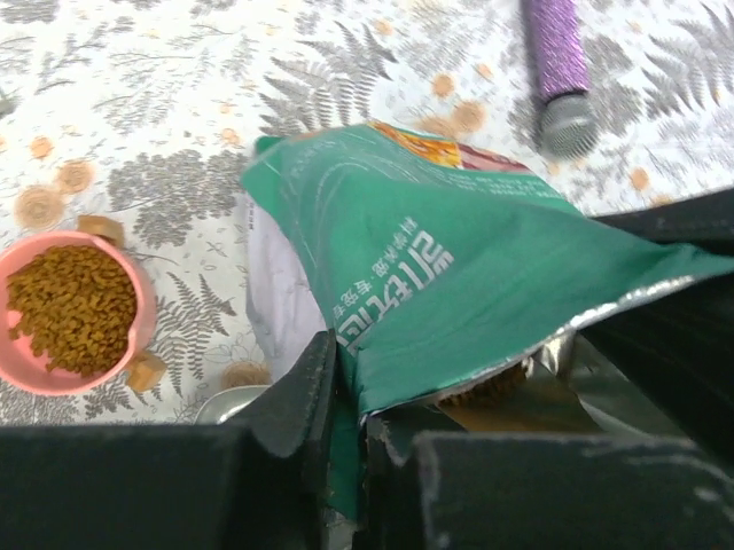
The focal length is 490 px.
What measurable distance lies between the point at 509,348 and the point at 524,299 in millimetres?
14

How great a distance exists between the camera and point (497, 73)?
0.494 meters

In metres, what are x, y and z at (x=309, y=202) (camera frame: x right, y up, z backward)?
(-0.020, 0.025, -0.170)

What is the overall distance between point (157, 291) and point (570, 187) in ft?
1.337

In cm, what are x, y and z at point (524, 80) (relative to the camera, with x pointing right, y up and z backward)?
(15.8, 19.5, -49.7)

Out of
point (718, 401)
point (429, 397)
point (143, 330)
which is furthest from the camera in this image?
point (143, 330)

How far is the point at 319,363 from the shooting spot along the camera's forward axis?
4.40 inches

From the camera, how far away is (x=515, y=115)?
1.618ft

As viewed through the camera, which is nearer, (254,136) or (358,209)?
(358,209)

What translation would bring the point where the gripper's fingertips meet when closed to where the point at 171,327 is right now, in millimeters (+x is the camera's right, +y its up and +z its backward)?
(-169, -26, -286)

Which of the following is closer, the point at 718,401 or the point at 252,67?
the point at 718,401

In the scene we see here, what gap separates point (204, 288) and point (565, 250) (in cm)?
38.8

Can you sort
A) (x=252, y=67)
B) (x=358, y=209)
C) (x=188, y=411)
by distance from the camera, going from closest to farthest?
(x=358, y=209) < (x=188, y=411) < (x=252, y=67)

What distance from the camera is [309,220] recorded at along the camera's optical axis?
0.548ft

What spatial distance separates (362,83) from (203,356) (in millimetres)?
297

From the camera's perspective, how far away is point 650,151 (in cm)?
51.0

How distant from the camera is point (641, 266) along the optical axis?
0.308ft

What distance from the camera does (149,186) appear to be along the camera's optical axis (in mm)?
441

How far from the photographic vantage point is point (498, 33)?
0.498 m

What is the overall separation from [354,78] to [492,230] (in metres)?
0.404

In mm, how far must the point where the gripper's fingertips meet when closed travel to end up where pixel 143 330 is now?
287

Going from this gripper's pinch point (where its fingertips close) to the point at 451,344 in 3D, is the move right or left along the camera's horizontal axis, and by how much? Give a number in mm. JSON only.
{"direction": "right", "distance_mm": 23}

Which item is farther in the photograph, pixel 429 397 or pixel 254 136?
pixel 254 136

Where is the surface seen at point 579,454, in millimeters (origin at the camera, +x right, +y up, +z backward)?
(14, -12, -33)

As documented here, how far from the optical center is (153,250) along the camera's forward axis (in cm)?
43.7

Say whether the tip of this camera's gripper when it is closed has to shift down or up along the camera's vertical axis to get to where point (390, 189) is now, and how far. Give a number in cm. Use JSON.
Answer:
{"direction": "up", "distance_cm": 4.4}

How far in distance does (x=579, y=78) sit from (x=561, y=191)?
10.5 centimetres
